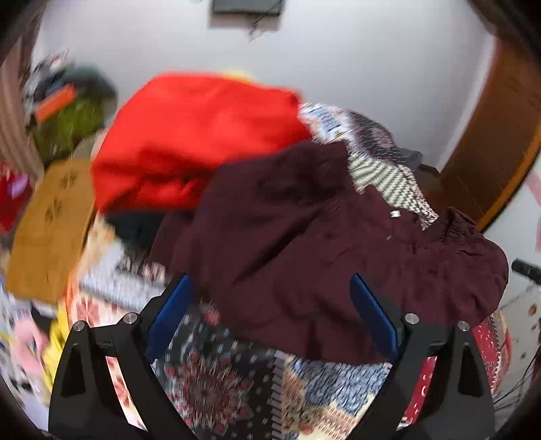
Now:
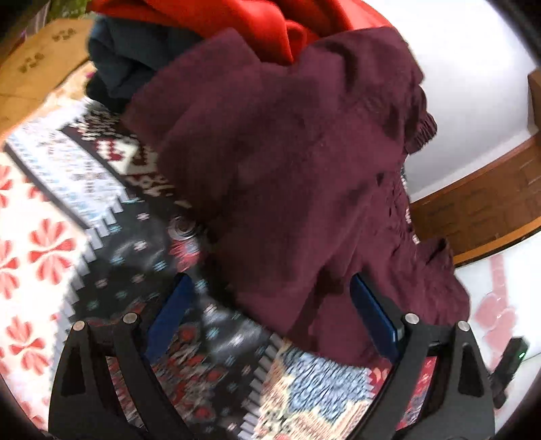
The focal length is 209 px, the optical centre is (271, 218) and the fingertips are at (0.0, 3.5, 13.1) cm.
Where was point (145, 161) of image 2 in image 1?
[169, 273]
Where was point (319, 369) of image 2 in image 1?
[330, 371]
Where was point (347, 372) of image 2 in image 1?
[363, 370]
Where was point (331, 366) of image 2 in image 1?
[343, 367]
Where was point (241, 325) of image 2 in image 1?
[255, 350]
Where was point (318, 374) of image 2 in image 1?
[331, 375]
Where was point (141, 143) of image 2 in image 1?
[166, 263]
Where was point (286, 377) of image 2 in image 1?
[300, 380]
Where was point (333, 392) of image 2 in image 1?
[350, 388]
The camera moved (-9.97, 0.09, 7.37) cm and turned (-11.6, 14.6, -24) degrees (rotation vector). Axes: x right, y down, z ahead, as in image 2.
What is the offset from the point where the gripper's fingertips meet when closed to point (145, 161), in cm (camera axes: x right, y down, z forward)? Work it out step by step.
In image 1: (169, 273)
Lens distortion: too large to triangulate
Depth ≈ 14.0 cm
Right of the camera ≈ -10.0 cm
Down from the camera ≈ -4.5 cm
From the fingertips = (right, down, depth) - fingertips = (-10.0, -4.5, 14.0) - (0.0, 3.5, 13.1) = (-10.0, -8.0, 0.9) cm
Between the fingers? no
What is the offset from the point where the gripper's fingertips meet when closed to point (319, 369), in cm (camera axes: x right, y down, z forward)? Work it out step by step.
In image 1: (330, 371)
Lens distortion: too large to triangulate
Depth ≈ 15.4 cm
Right of the camera ≈ 4.5 cm
Down from the camera ≈ 14.1 cm
From the fingertips = (right, down, depth) - fingertips = (4.5, 14.1, 15.4) - (0.0, 3.5, 13.1) = (4.5, 10.6, 2.3) cm
Between the fingers? no
